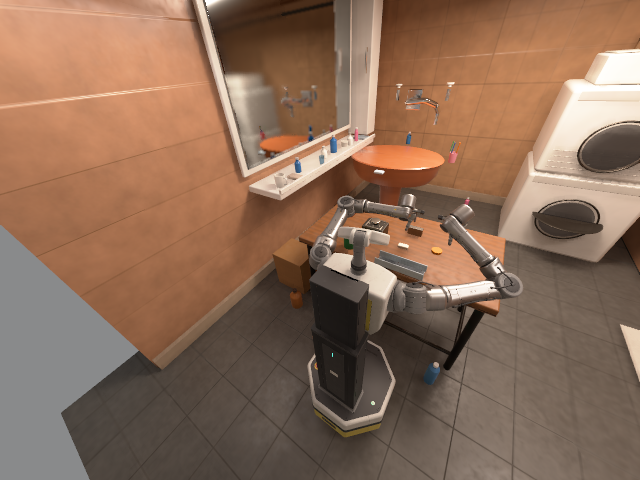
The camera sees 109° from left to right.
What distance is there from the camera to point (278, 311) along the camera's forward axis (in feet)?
7.205

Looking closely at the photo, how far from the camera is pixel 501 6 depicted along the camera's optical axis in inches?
96.38

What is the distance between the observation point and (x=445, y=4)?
8.743 ft

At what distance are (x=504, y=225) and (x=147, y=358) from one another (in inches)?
151.30

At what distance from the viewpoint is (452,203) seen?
11.614ft

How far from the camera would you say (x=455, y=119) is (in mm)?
3187

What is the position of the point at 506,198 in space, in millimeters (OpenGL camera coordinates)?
(2537, 564, -3127)

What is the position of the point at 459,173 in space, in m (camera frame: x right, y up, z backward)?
(2.133, 1.017, -3.515)

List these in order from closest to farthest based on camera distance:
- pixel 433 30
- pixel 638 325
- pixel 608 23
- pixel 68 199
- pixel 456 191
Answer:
pixel 68 199 < pixel 638 325 < pixel 608 23 < pixel 433 30 < pixel 456 191

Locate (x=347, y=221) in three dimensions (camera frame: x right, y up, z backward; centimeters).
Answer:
(22.7, 15.3, -189.7)

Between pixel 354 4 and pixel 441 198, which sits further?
pixel 441 198

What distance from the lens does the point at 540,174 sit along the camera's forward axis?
2257 millimetres

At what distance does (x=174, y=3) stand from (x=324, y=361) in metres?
2.077

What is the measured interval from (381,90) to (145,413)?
4519 millimetres

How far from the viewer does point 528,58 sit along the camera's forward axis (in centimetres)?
253.5

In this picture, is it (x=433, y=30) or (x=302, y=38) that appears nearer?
(x=302, y=38)

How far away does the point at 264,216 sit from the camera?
232.7 centimetres

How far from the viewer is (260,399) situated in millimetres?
1623

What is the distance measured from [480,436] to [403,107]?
12.493ft

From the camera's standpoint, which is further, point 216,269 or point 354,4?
point 354,4

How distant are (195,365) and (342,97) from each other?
3101mm

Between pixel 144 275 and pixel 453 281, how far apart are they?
6.453 ft

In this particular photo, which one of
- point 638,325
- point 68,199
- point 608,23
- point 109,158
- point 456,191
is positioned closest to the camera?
point 68,199
